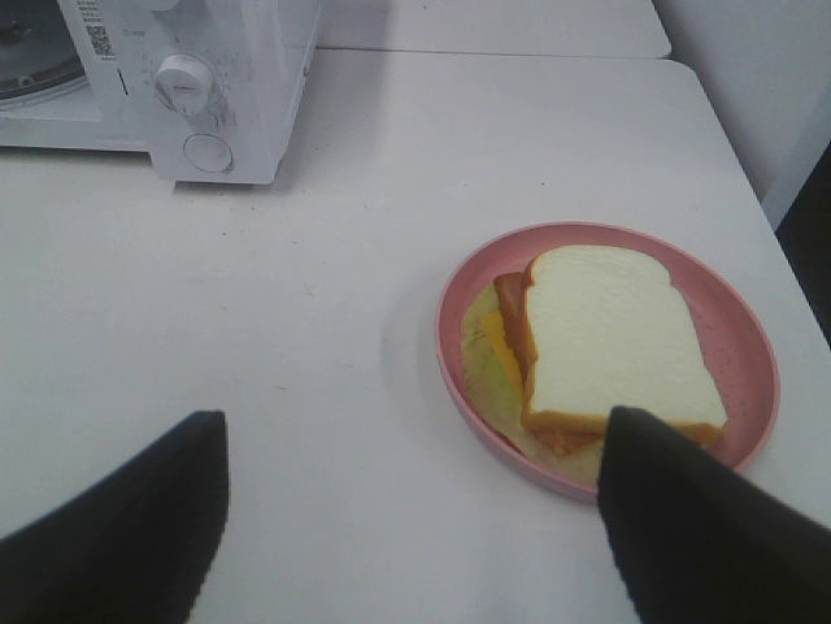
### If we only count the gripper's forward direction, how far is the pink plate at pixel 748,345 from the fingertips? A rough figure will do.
27 centimeters.

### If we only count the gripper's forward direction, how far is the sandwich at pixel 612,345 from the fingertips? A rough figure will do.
24 centimeters.

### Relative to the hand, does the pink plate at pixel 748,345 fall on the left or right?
Right.

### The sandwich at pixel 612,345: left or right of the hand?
Right.

